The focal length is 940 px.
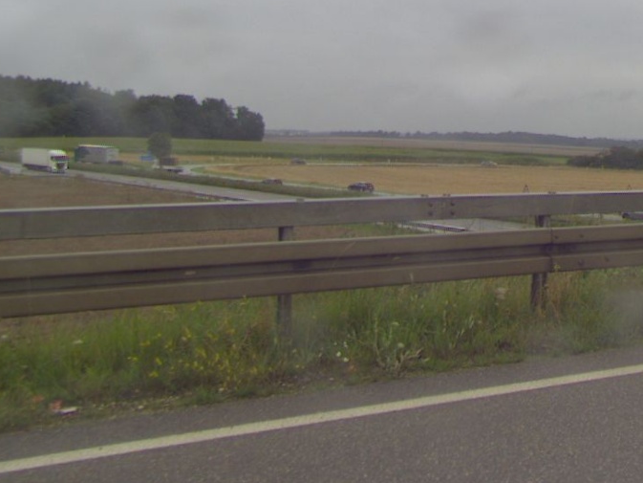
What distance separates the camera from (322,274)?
5.81 meters

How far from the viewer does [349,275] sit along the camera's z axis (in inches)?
234

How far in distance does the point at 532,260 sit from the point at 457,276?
0.58 metres

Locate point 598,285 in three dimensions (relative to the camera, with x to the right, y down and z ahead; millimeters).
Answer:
(2169, 342, 7202)

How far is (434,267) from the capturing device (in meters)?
6.16

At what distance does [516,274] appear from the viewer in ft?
23.2

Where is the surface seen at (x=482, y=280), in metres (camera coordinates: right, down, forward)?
(1.20, 0.28, 6.90)

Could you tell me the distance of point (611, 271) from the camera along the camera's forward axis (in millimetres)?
7525

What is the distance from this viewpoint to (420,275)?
617 centimetres

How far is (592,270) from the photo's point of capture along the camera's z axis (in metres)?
7.48

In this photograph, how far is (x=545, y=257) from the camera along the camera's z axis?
21.4ft

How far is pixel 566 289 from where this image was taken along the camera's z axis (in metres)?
7.06

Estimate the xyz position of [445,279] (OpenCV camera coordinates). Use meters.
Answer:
(0.93, 0.27, 6.93)
